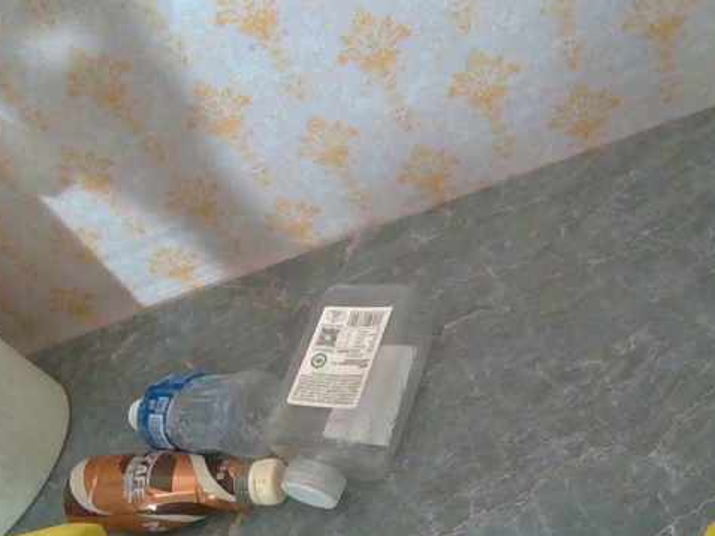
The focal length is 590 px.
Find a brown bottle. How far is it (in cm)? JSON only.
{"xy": [159, 491], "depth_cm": 40.9}
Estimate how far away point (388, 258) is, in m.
0.543
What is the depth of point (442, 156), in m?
0.529
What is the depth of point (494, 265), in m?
0.486
